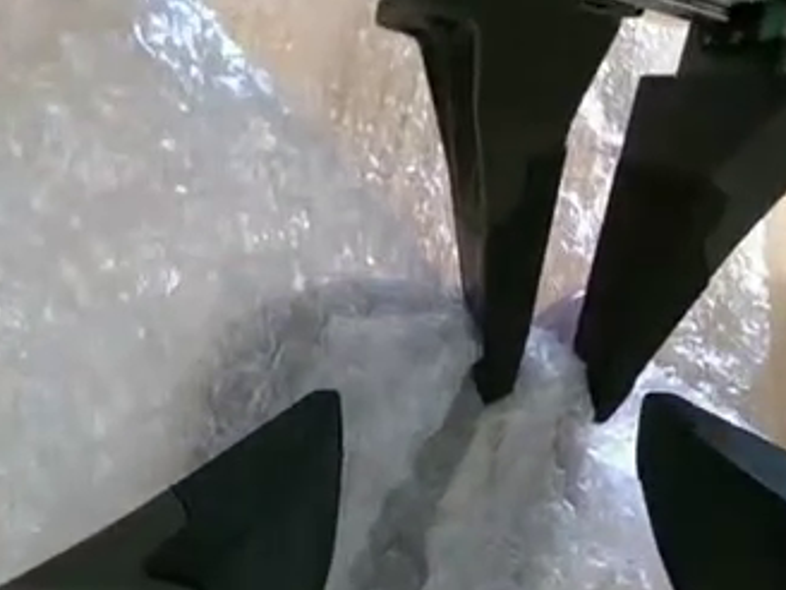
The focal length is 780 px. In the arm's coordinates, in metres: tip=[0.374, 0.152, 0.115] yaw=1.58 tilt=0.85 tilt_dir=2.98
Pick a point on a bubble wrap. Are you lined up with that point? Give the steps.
Bubble wrap: pixel (521, 406)
Going straight down, the gripper lands at: (396, 569)
Gap right in the image: about 0.011 m
Gap up in the image: about 0.018 m
Image right, in the arm's axes = (cos(yaw), sin(yaw)) = (cos(1.58), sin(1.58)) = (-0.009, 1.000)
Image up, in the arm's axes = (-sin(yaw), cos(yaw)) = (-1.000, -0.009)
Move = gap right * image right + gap up * image up = 0.011 * (-0.009, 1.000) + 0.018 * (-1.000, -0.009) = (-0.018, 0.011) m
Goal = tip + move = (0.374, 0.152) + (-0.018, 0.011) = (0.356, 0.163) m
Distance to move = sqrt((-0.018)^2 + 0.011^2) = 0.021 m
Lined up (within 0.02 m)? 0.021 >= 0.02, so no
